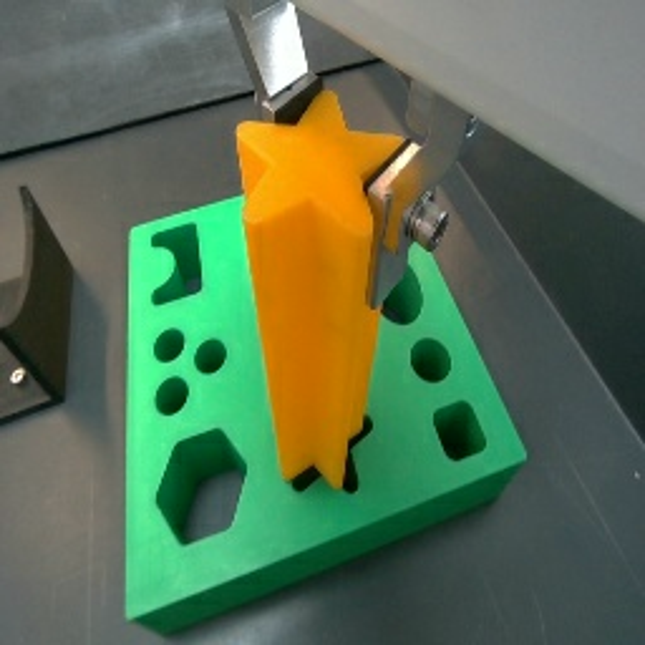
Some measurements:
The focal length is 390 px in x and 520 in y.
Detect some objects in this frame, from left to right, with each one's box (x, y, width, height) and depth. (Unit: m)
- black plastic bracket: [0, 186, 73, 237], 0.297 m
- green shape sorter block: [126, 199, 401, 433], 0.275 m

